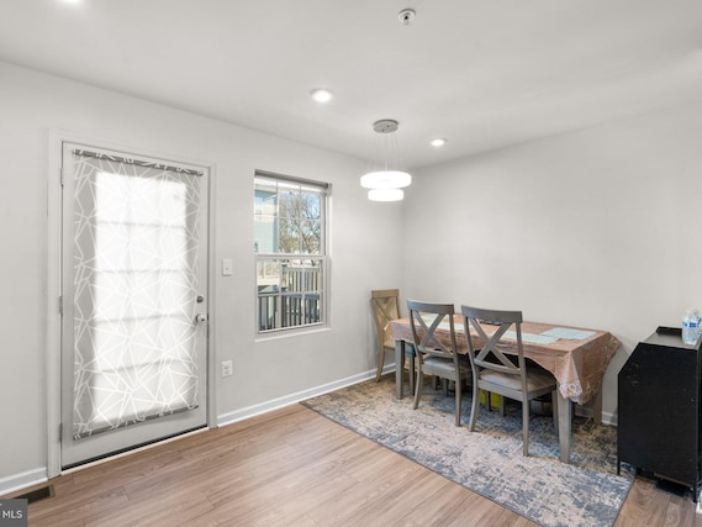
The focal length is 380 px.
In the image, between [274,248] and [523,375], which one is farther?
[274,248]

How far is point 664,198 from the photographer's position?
2.90m

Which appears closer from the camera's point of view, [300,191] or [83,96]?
[83,96]

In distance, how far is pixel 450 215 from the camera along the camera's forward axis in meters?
4.19

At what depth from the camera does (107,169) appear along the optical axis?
2.42 metres

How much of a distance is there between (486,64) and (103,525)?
10.5 feet

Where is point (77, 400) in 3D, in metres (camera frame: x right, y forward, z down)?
(-1.73, 2.31, 0.86)

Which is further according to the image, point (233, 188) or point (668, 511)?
point (233, 188)

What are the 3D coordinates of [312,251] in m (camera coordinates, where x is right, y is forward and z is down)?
(-0.39, 3.78, -0.12)

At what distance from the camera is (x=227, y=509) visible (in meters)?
1.98

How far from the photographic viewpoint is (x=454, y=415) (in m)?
3.20

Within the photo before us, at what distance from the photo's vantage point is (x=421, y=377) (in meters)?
3.28

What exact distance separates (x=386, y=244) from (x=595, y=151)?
214 cm

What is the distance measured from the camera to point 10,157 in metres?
2.08

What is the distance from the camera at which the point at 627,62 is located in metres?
2.21

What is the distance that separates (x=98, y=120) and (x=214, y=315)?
155cm

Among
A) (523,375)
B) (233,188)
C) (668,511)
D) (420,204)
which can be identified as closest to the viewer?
(668,511)

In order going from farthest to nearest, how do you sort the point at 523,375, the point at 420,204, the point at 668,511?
1. the point at 420,204
2. the point at 523,375
3. the point at 668,511

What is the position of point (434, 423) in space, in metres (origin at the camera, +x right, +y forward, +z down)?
(0.66, 3.02, 1.28)

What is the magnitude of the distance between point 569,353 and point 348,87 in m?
2.23

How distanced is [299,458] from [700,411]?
2399mm

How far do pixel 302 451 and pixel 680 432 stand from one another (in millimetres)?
2219

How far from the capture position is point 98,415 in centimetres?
239
